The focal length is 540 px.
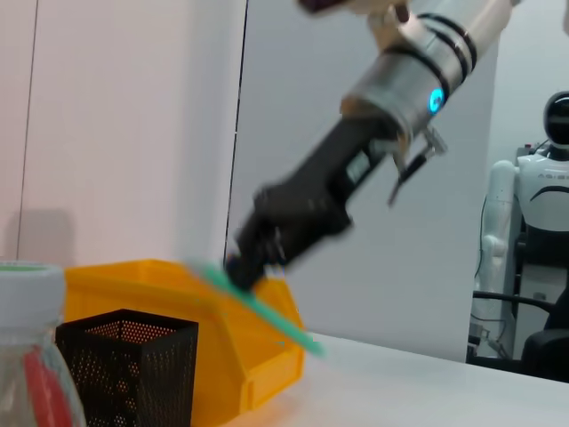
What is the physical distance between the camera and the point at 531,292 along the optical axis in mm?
2290

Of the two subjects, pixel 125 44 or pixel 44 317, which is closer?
pixel 44 317

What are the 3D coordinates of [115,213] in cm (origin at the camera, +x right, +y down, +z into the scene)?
(-20.5, -0.3, 68.1)

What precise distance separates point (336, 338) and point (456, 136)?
346mm

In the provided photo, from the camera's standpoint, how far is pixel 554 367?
1320 mm

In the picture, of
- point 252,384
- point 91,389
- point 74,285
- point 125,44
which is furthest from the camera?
point 125,44

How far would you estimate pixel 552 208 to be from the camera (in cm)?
209.5

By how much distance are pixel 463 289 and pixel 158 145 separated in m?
0.477

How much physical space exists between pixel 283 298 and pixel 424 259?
32.0 centimetres

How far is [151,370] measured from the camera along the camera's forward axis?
0.348m

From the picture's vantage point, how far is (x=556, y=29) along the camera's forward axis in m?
2.309

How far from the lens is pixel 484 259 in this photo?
2.271 metres

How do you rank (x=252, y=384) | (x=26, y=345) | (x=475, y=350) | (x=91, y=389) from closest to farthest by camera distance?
(x=26, y=345), (x=91, y=389), (x=252, y=384), (x=475, y=350)

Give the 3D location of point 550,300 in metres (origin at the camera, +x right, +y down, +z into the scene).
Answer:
(1.124, 0.349, 2.259)

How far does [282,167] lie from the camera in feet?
2.854

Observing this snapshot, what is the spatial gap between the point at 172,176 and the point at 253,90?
21.7 centimetres

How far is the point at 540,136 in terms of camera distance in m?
2.342

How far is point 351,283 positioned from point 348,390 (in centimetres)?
25.3

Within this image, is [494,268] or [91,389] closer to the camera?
[91,389]

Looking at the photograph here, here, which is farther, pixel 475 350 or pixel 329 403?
pixel 475 350

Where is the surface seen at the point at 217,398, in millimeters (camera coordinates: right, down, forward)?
(-50, 151, 448)

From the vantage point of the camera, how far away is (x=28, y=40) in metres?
0.546

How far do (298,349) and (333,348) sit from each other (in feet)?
0.799
